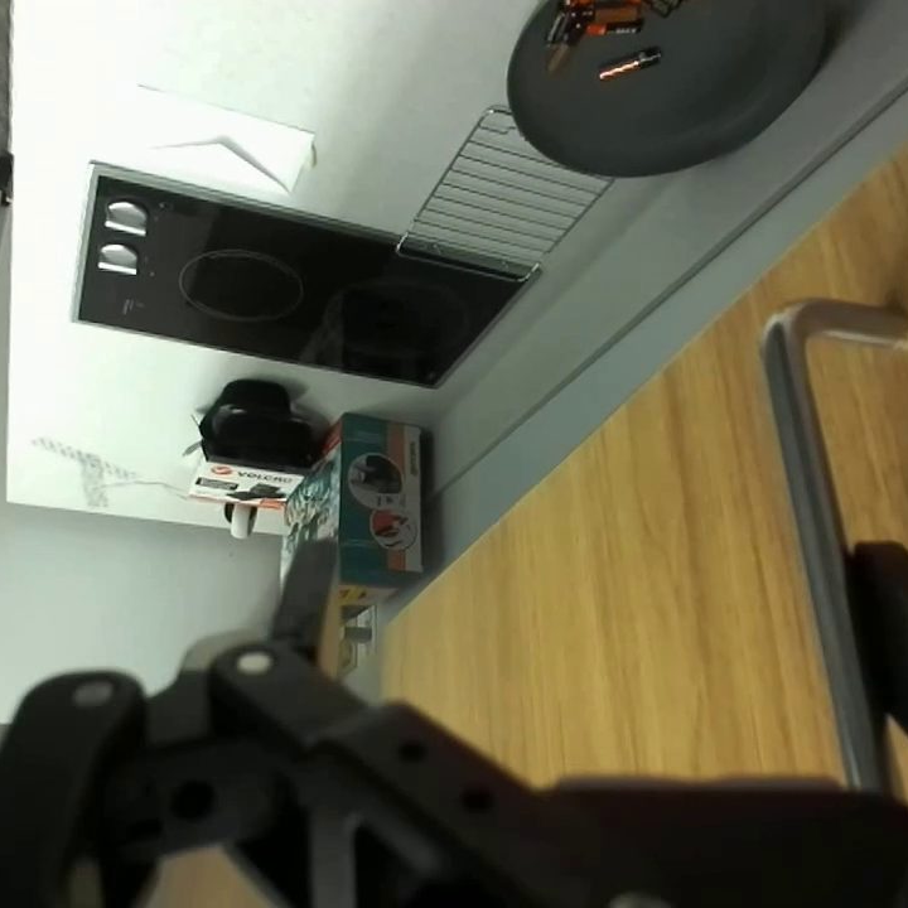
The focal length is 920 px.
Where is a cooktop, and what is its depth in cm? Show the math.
Pixel: (222, 273)
Opposite edges: (85, 241), (485, 332)
Size in pixels = √((485 - 85)² + (332 - 241)²) = 410 px
True size ≈ 50.6 cm
Depth = focal length · true size / size in pixels = 920 · 50.6 / 410 = 113.5 cm
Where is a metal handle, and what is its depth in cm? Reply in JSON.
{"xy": [838, 319], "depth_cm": 18.3}
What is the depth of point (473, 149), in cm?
91.2
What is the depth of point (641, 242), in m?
1.010
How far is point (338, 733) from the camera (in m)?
0.095
